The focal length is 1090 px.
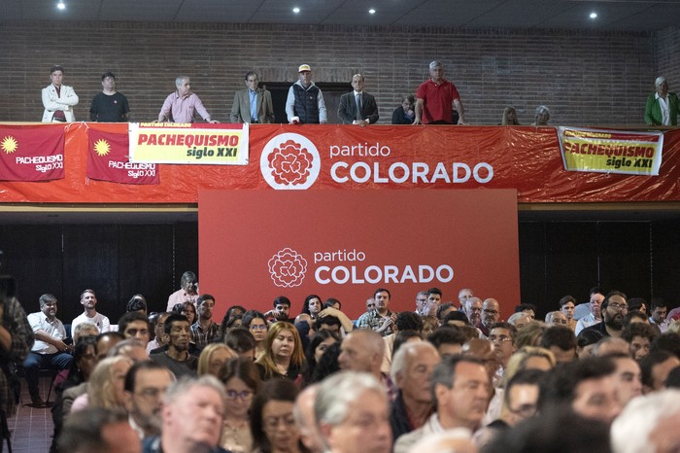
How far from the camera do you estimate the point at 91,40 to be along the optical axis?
70.5 feet

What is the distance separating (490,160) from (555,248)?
5.48 m

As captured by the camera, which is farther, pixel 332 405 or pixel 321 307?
pixel 321 307

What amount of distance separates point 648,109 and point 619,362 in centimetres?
1448

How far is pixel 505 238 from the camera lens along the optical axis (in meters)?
16.9

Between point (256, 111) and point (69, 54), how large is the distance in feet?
17.3

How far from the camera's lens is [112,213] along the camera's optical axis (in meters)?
17.8

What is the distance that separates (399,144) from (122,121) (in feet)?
15.1

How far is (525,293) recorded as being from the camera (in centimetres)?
2198

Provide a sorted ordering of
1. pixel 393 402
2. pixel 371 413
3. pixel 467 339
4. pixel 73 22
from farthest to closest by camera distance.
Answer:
pixel 73 22
pixel 467 339
pixel 393 402
pixel 371 413

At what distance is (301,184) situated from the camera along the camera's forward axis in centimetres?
1655

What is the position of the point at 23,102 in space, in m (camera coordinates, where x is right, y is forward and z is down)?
(-6.10, 21.09, -2.39)

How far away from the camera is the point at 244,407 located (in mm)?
6516

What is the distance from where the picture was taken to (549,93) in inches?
912

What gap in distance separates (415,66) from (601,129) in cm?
586

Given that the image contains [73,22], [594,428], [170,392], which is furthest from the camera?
[73,22]

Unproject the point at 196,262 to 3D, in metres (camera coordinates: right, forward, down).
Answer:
(-2.71, 20.69, 0.69)

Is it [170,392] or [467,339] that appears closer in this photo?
[170,392]

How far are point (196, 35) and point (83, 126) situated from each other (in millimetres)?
6457

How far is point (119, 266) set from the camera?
20641 millimetres

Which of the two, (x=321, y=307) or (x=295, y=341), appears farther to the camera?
(x=321, y=307)

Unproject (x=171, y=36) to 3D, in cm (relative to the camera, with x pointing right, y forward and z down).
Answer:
(-337, 2184, -379)

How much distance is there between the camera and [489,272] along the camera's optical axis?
1681 cm
